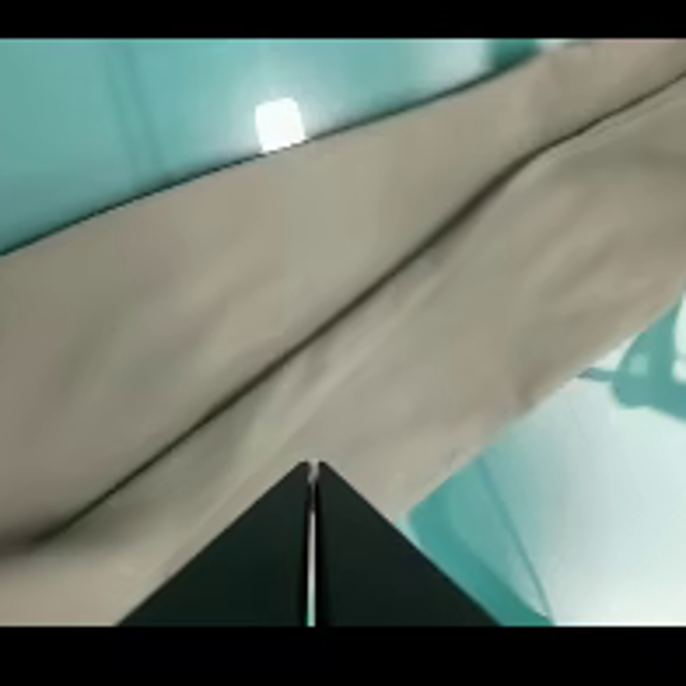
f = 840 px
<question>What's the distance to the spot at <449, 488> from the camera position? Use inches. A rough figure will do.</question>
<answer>Around 16 in.</answer>
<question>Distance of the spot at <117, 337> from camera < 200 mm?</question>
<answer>No.</answer>
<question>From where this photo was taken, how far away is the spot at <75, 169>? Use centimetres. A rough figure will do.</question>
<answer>Around 28 cm.</answer>
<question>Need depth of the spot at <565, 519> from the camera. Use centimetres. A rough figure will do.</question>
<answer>Around 48 cm.</answer>
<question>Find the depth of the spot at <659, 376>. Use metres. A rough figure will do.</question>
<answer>Around 0.54 m.</answer>
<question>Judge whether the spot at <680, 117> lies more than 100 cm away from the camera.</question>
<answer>No.</answer>
